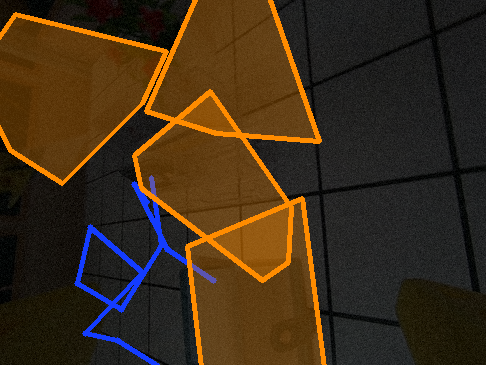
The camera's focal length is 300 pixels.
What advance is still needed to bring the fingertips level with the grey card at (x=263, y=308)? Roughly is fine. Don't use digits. thirteen centimetres
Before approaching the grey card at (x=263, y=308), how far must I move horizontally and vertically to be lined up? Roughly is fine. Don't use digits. two centimetres right, sixteen centimetres down
